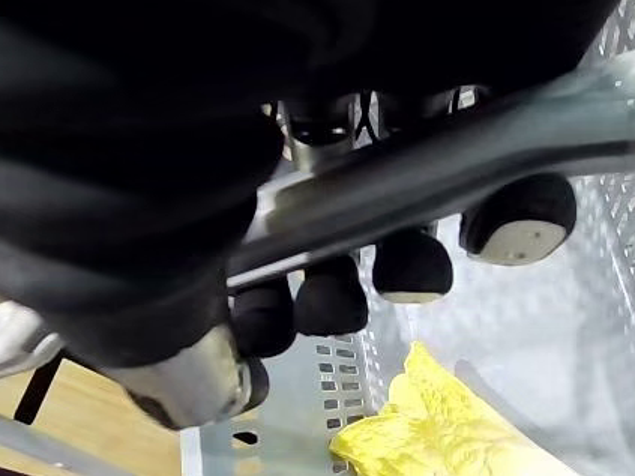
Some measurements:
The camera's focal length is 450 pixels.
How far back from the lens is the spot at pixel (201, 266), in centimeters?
Approx. 6.4cm
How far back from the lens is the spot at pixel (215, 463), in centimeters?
Approx. 20.8cm
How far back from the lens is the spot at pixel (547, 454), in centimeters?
Approx. 26.8cm
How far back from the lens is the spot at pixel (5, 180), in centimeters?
Approx. 4.9cm
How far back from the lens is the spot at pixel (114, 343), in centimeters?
Approx. 6.9cm
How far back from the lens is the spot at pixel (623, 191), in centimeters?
Approx. 29.9cm
